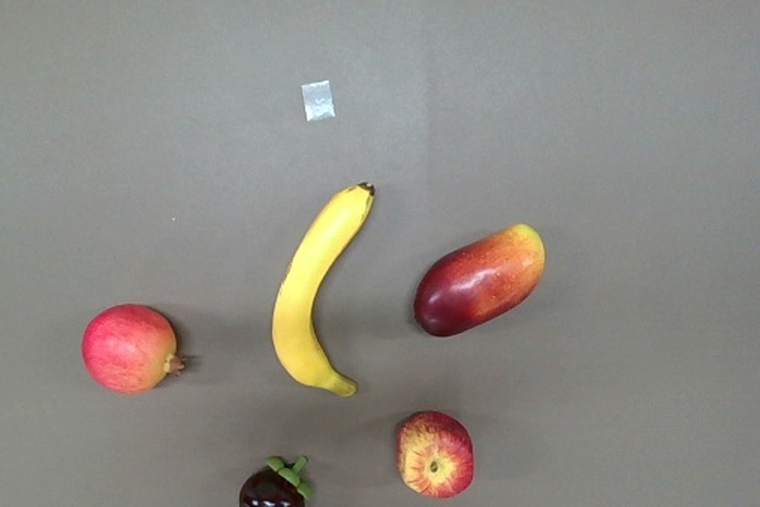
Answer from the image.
Sweeping the apple farther from the banana: fingers go on which side of the apple, left or right, in the camera view?
left
Would the claim 'the banana sits to the left of the apple from the camera's view' be accurate?
yes
If paint floods the photo upward from the bottom, does the apple stay clear of it longer than the banana?
no
If fog creeps into the image from the bottom edge, which of the apple or the banana is swallowed first?
the apple
